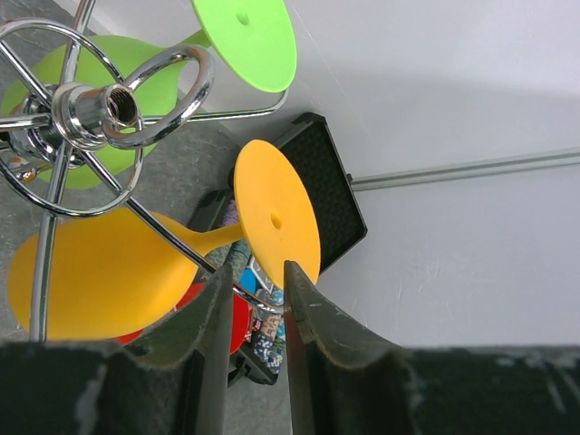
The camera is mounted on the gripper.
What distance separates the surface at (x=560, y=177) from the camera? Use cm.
83.8 centimeters.
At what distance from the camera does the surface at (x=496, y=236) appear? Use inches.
Somewhere near 33.8 inches.
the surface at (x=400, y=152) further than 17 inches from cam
Yes
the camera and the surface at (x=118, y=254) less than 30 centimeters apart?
Yes
